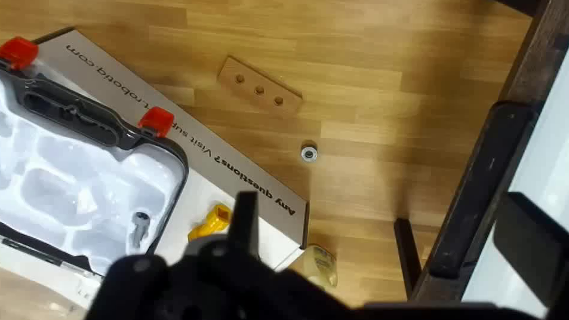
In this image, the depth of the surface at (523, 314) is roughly 9.5 centimeters.
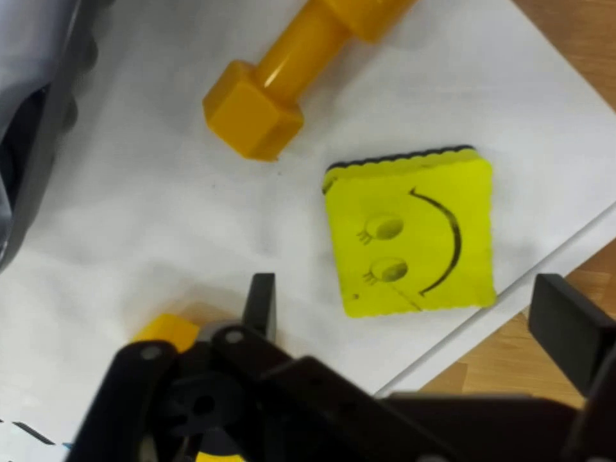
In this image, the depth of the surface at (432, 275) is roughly 15.2 centimeters.
